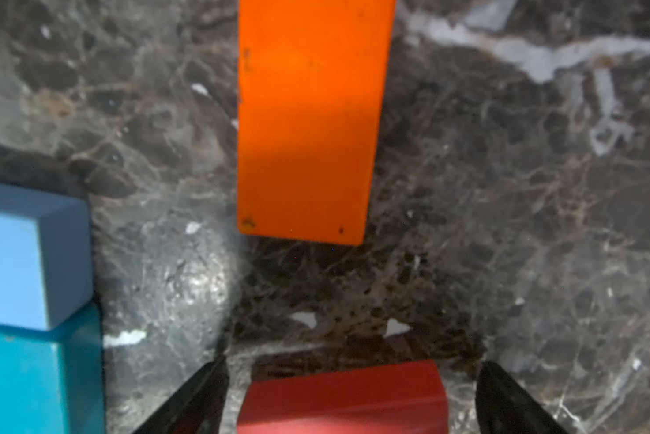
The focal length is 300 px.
I need to move sideways to line up with the short red block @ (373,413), and the move is 0.6 centimeters right.
